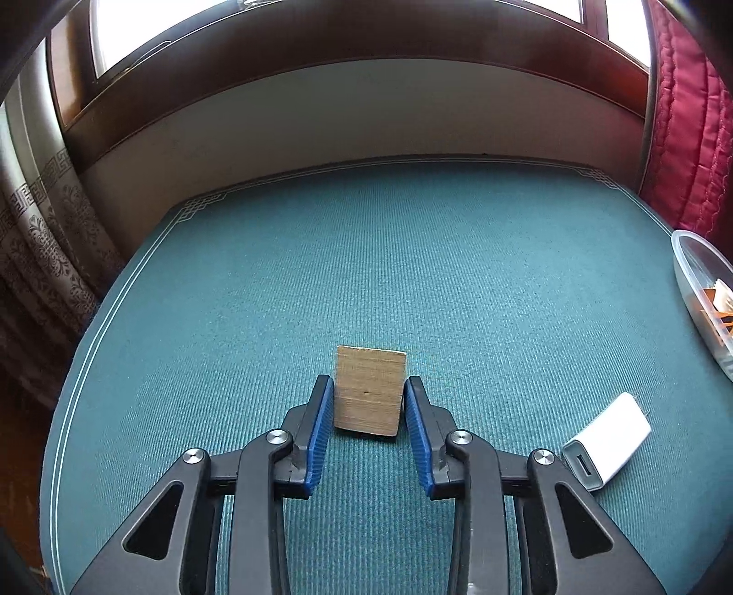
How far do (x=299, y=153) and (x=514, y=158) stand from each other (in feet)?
1.069

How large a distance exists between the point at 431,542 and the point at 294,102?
0.445 m

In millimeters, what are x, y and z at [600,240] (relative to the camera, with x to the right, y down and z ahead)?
(233, -69, 203)

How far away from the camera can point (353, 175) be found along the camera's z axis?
327mm

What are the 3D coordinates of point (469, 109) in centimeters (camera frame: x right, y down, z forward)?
(14.7, -28.6, 30.7)

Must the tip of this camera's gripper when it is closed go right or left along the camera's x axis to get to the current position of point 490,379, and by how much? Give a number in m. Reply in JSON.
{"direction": "right", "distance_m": 0.064}

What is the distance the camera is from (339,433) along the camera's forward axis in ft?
0.404

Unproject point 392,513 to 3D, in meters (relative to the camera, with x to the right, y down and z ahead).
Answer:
(0.011, 0.085, 0.096)

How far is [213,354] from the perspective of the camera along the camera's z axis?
0.529 feet

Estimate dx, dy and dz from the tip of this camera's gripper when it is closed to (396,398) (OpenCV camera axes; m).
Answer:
(0.013, 0.002, -0.017)

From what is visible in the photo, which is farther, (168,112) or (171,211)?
(171,211)

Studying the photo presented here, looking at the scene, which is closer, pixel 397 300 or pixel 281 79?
pixel 397 300

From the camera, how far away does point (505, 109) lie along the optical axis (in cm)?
30.0

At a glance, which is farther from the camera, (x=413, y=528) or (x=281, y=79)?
(x=281, y=79)

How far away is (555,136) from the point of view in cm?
32.1

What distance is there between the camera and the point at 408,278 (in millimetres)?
189

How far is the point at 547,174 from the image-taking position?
30.9 cm

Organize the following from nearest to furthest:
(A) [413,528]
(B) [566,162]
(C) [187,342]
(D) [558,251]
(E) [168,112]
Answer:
(A) [413,528], (C) [187,342], (D) [558,251], (E) [168,112], (B) [566,162]

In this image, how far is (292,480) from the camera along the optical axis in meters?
0.065

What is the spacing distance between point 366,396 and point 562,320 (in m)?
0.135

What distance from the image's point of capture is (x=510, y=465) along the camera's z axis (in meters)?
0.068

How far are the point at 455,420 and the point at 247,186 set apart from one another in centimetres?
39.3

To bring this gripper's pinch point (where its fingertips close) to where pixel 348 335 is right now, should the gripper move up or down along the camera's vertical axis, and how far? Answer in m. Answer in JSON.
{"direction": "up", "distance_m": 0.020}

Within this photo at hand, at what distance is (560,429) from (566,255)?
15.3 cm

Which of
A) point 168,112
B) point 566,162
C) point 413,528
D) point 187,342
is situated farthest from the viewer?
point 566,162

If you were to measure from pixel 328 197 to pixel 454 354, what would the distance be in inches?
8.85

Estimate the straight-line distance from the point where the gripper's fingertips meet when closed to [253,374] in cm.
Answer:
6.8
